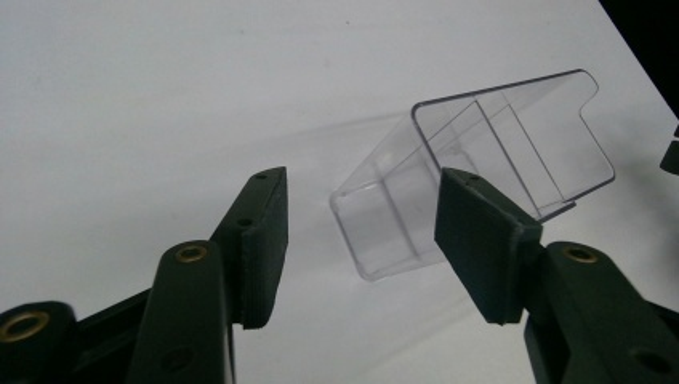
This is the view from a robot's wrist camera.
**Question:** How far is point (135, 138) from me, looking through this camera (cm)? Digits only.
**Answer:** 19.6

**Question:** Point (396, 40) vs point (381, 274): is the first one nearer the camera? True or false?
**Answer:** False.

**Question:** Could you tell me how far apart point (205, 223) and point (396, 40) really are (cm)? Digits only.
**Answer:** 21.5

